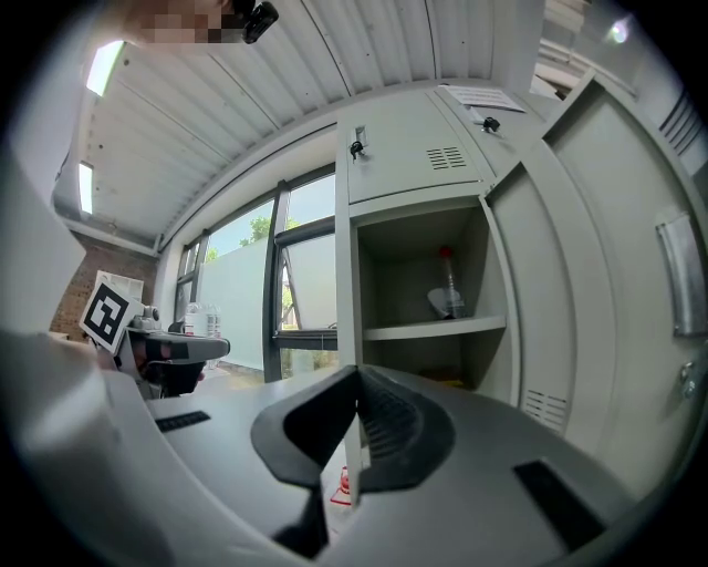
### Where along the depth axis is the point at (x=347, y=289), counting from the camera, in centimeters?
27.8 cm or so.

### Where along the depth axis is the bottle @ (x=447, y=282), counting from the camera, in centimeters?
50.3 cm or so.

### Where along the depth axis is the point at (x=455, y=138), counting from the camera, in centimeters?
25.9 cm or so.

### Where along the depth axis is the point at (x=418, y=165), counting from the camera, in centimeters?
27.7 cm or so.

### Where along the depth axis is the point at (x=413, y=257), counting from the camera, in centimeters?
57.6 cm or so.

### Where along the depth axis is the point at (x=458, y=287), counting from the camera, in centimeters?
47.7 cm or so.

